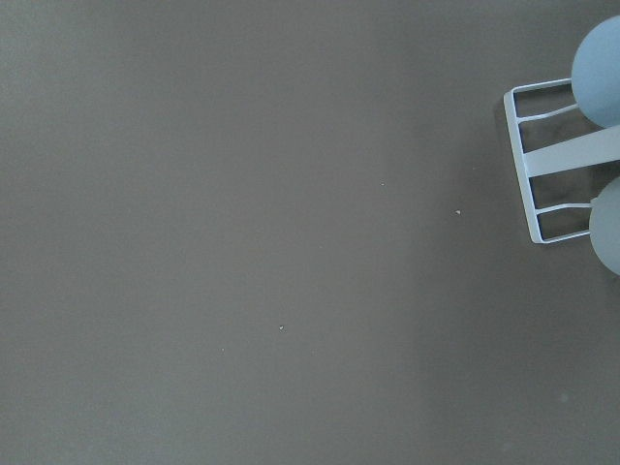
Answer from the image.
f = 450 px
**Quick one: depth of pixel (250,263)? (in metres)**
0.406 m

**what is distance of pixel (18,103) to the camera
(in metres)**
0.389 m

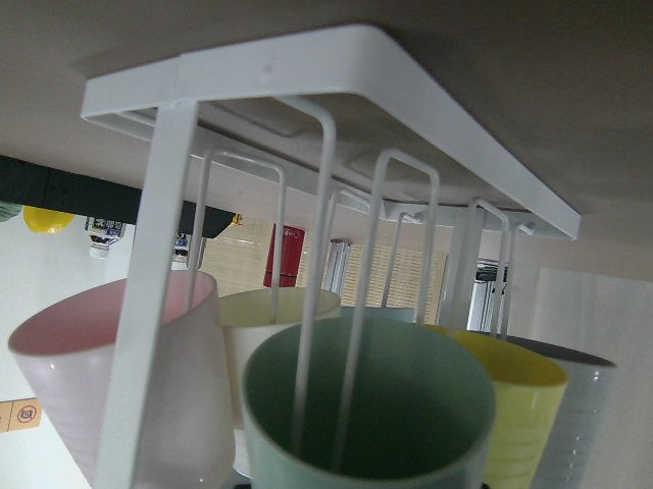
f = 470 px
**Quick one: depth of pixel (382,445)? (in metres)**
0.183 m

**what is distance of pixel (137,126) to the camera
(in metres)**
0.192 m

